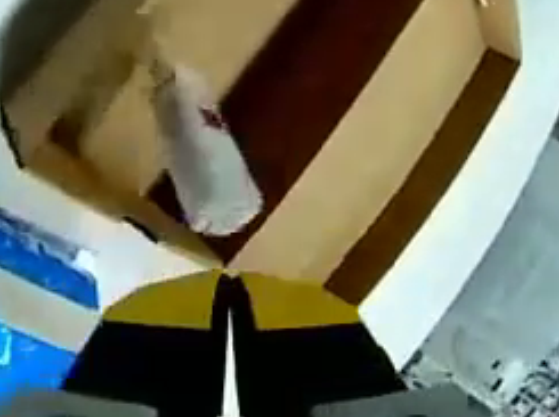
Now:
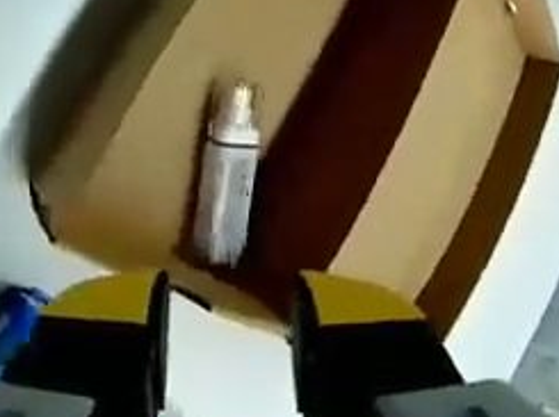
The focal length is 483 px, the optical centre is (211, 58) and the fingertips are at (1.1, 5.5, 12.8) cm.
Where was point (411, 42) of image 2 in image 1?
[379, 16]
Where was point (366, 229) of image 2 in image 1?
[306, 188]
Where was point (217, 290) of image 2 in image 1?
[165, 225]
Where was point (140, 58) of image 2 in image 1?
[121, 0]
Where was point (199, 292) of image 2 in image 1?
[148, 225]
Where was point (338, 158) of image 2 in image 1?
[291, 114]
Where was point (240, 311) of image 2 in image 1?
[184, 246]
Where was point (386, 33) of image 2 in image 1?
[357, 3]
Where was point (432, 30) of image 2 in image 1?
[401, 9]
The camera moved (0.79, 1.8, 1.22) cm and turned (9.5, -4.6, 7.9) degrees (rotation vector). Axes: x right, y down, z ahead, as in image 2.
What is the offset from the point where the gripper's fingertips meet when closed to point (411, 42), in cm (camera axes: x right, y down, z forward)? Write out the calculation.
Same point in image 1: (379, 16)
Lens distortion: large, but it mostly cancels out here
Corrected for the turn = (379, 16) rotated by (-9.5, 4.6, -7.9) degrees = (421, 70)
Parallax in y = 70 - 42 = 28 px
Pixels from centre = 70 - 58 = 12 px
Depth = (focal length × move down - pixels from centre × move ahead) / parallax = (483 × 1.8 - 12 × 1.22) / 28 = (869.4 - 14.64) / 28 = 854.76 / 28 = 30.5 cm
Right of the camera ≈ 13.5 cm
Down from the camera ≈ -1.1 cm
Offset = (right, down, depth) - fingertips = (13.5, -1.1, 30.5) - (1.1, 5.5, 12.8) = (12.4, -6.6, 17.7) cm
Would the fingertips close on that exact spot? no
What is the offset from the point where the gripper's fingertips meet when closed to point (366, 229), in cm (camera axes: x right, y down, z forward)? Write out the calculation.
Same point in image 1: (306, 188)
Lens distortion: too large to triangulate
Estimated depth ≈ 27.5 cm
Right of the camera ≈ 9.6 cm
Down from the camera ≈ 10.5 cm
Offset = (right, down, depth) - fingertips = (9.6, 10.5, 27.5) - (1.1, 5.5, 12.8) = (8.5, 5.0, 14.7) cm
Would the fingertips close on that exact spot? no
